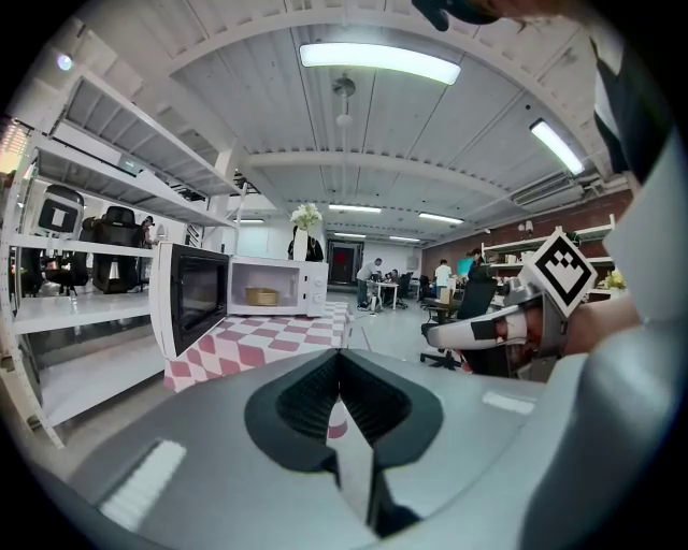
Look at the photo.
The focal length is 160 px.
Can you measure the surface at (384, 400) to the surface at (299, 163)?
~2.96 m
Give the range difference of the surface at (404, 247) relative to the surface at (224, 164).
~2.95 m
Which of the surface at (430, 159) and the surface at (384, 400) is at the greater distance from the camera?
The surface at (430, 159)
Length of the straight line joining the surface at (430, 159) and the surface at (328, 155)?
~1.63 m
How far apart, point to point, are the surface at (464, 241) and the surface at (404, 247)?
~1.77 m
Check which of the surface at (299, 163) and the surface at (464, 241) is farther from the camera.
The surface at (464, 241)
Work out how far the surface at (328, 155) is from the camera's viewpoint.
~2.20 m
